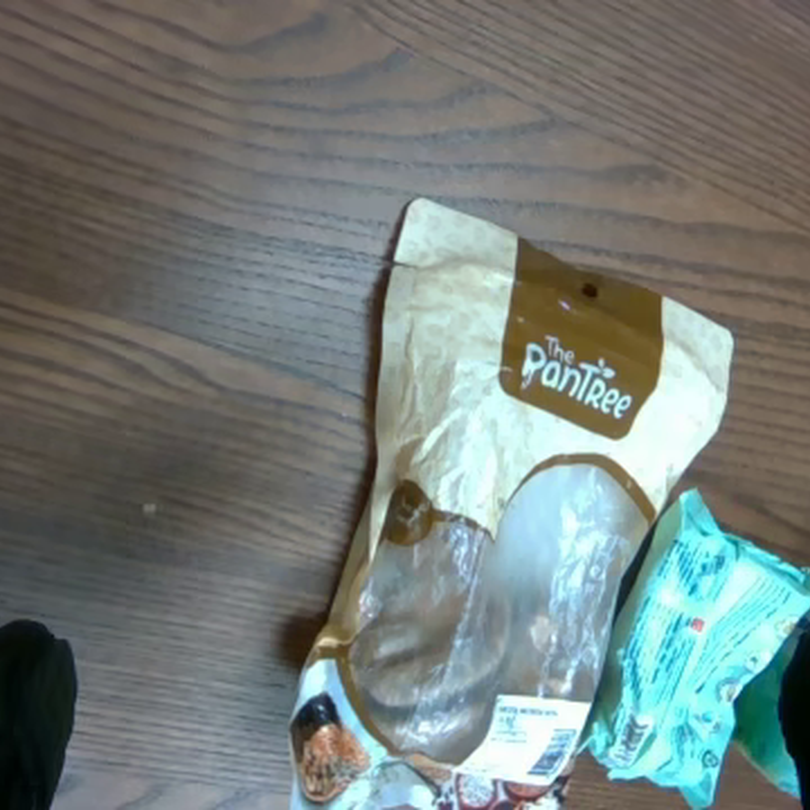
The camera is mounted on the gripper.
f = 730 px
Looking at this photo, what's the depth of the brown pouch seen at 552,370? Use cm.
26.3

Is the gripper currently to the right of the brown pouch seen at 552,370, so that it must move left?
no

Project the fingertip-to-teal packet seen at 716,606 vector onto the approach axis: how long is it? Use cm.
16.0

Right or left: which way to slide the gripper toward the teal packet seen at 716,606?
right

